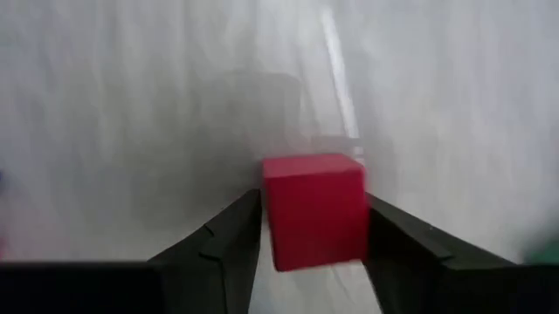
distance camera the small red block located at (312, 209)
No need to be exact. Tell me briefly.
Around 9 centimeters.
